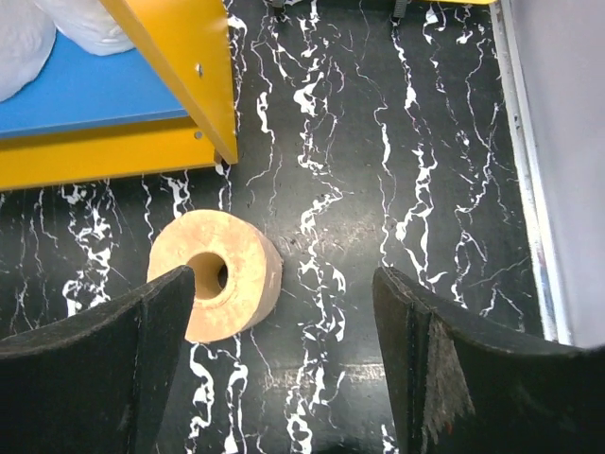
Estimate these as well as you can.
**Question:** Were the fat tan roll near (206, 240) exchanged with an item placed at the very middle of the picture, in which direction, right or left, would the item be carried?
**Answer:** left

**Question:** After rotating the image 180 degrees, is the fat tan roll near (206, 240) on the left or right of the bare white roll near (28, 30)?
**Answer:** left

